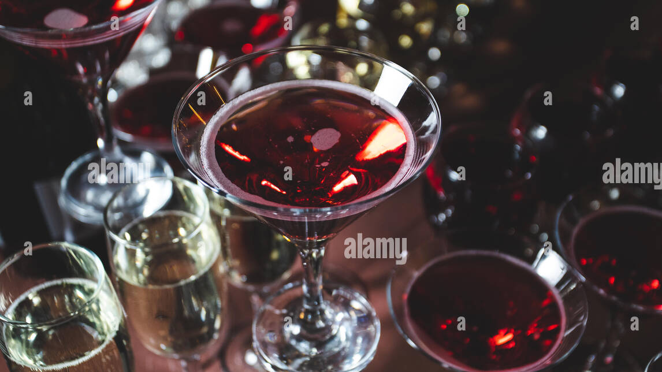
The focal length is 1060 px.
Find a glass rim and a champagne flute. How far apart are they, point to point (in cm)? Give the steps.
Glass rim: at (323, 51), depth ~ 47.8 cm
Champagne flute: at (177, 309), depth ~ 49.5 cm
Gap in the image plane ~ 13.6 cm
Depth gap = 49.5 - 47.8 = 1.7 cm
Straight-line distance = sqrt(gap in the image plane**2 + depth gap**2) = sqrt(13.6**2 + 1.7**2) = 13.7 cm
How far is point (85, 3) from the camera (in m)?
0.554
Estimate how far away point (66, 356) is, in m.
0.455
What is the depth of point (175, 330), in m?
0.499
